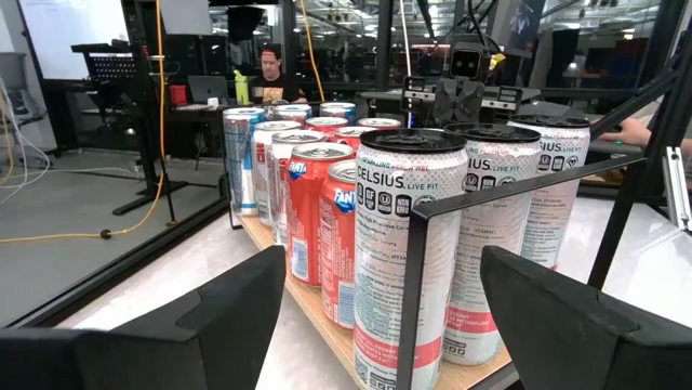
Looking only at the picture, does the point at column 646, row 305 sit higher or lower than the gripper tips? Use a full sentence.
In the picture, the point at column 646, row 305 appears lower than the gripper tips.

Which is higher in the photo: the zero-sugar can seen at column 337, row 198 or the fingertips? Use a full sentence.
In the photo, the zero-sugar can seen at column 337, row 198 appears higher than the fingertips.

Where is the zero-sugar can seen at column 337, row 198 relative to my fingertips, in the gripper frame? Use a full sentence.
The TCP reaches the zero-sugar can seen at column 337, row 198 after a tool-frame translation of 1.8 cm to the left, 2.3 cm down and 11.8 cm forward.

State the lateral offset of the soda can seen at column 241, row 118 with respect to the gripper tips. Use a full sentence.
To line the gripper up with the soda can seen at column 241, row 118, it needs to move 14.0 cm to the left.

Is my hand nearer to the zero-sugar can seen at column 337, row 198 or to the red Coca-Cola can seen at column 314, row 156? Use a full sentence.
In the comparison of the zero-sugar can seen at column 337, row 198 and the red Coca-Cola can seen at column 314, row 156, the gripper's nearest is the zero-sugar can.

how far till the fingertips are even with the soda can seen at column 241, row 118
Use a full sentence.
The soda can seen at column 241, row 118 lies ahead of the gripper tips, along the gripper axis, by 32.9 cm.

